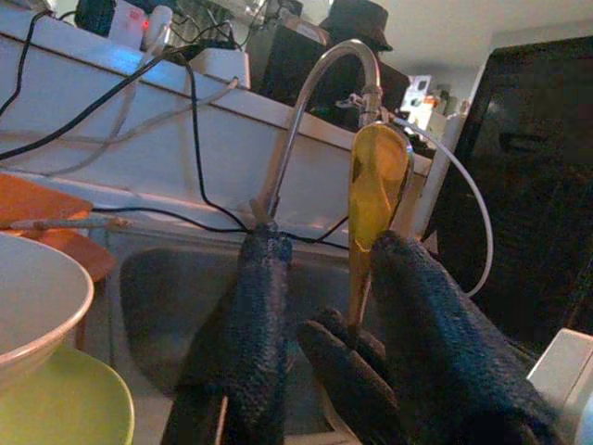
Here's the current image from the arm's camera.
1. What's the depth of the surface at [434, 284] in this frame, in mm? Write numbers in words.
seventy-three millimetres
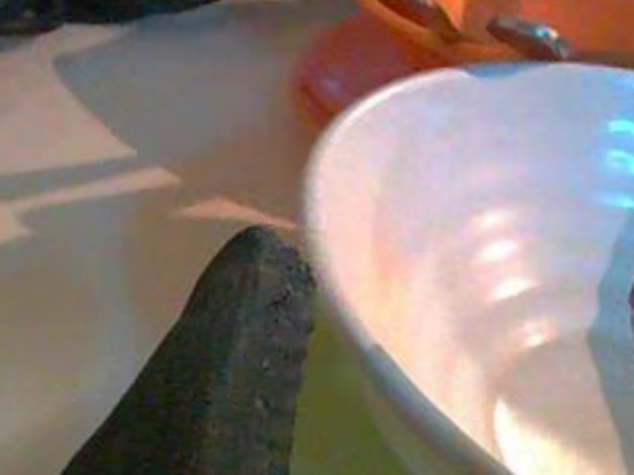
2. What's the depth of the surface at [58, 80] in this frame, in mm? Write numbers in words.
three hundred fourteen millimetres
